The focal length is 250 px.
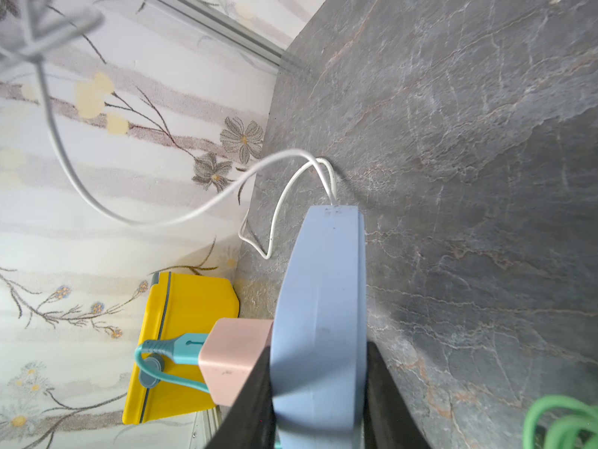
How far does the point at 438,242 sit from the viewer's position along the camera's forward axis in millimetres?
156

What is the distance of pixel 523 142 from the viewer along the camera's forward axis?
0.12m

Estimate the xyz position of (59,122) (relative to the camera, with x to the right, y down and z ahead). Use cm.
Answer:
(-43.9, -17.6, 49.1)

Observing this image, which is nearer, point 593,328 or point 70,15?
point 593,328

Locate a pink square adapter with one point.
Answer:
[234,357]

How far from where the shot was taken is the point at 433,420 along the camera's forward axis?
0.464 ft

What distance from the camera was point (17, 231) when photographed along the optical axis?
0.48 m

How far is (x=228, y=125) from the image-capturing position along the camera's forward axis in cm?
61.3

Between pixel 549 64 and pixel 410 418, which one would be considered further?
pixel 549 64

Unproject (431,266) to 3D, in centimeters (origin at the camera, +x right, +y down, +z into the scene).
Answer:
(8.5, 2.5, 15.7)

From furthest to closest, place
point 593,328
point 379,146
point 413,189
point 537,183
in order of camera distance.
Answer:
point 379,146, point 413,189, point 537,183, point 593,328

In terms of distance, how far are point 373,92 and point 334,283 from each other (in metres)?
0.22

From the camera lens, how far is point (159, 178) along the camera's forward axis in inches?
22.38

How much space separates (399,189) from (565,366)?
0.13m

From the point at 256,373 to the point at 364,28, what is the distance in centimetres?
32.8

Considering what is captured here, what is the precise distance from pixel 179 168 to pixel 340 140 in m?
0.44

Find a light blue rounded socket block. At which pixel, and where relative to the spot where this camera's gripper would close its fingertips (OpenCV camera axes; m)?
[320,292], offset (0.000, -0.028, -0.016)

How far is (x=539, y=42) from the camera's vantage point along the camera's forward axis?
12.3 cm

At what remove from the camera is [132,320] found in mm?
580
